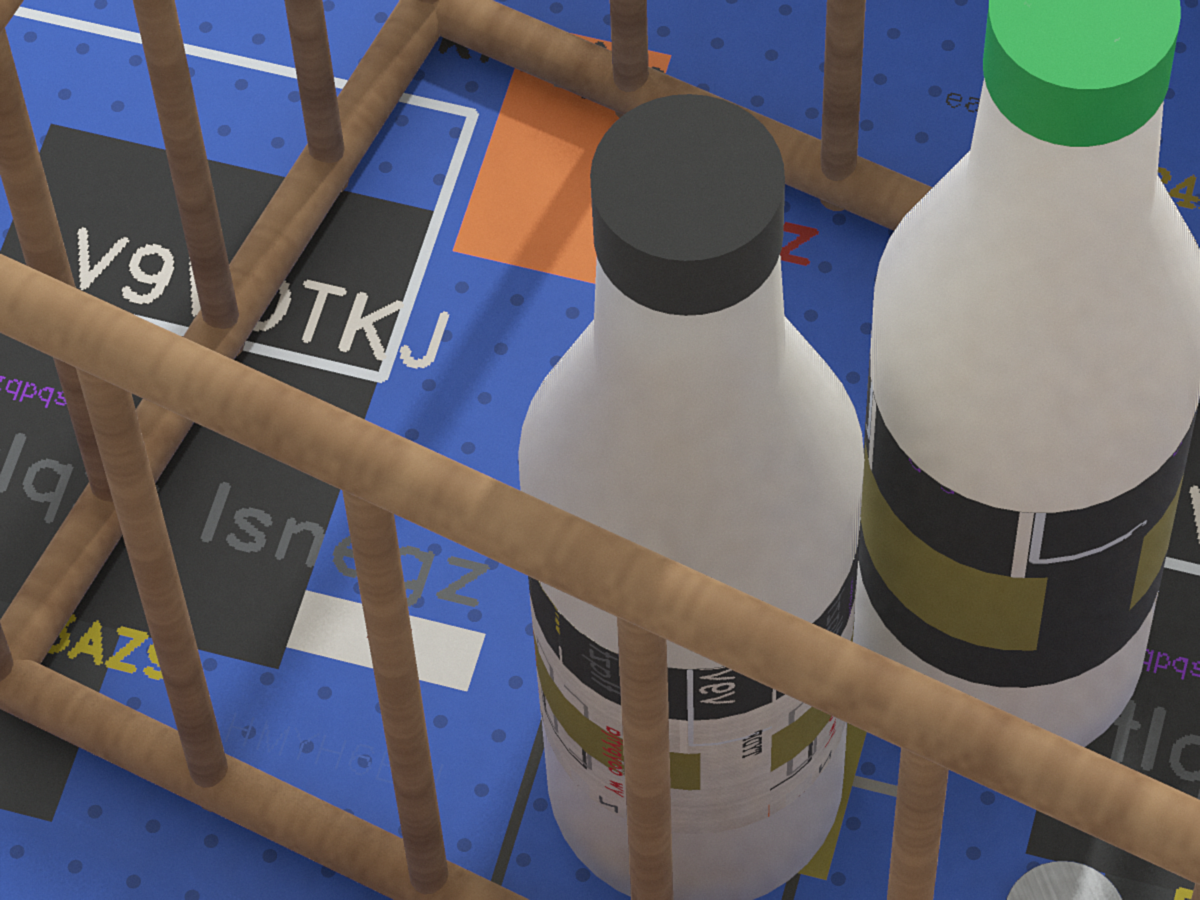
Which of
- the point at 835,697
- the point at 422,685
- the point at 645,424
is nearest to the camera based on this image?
the point at 835,697

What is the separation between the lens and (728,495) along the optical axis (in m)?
0.699

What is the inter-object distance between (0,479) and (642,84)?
0.162 m

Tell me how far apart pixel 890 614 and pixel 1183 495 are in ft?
0.308

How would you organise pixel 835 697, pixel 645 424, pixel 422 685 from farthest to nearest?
pixel 422 685 > pixel 645 424 > pixel 835 697

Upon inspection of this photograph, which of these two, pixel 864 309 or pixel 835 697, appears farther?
pixel 864 309

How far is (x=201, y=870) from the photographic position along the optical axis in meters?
0.846

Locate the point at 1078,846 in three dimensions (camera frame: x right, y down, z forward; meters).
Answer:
(0.096, 0.079, 0.843)

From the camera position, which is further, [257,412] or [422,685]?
[422,685]

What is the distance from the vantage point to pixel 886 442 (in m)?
0.763

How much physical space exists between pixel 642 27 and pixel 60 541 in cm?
16.4

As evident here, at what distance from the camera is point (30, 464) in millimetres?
889

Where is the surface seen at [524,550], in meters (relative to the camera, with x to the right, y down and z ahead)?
(-0.012, 0.016, 0.660)

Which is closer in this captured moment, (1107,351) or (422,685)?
(1107,351)

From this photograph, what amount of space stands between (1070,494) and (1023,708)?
91mm

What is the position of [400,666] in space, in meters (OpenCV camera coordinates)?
(-0.035, 0.038, 0.735)

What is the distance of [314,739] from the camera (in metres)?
0.858

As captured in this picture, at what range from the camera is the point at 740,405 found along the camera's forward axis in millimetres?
686

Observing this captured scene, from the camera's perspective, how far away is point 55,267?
786 mm

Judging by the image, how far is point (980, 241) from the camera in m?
0.706

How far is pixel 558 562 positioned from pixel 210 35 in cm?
31.1

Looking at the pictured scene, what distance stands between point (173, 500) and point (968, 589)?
0.189 metres

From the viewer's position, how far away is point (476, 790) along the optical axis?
85.2 centimetres
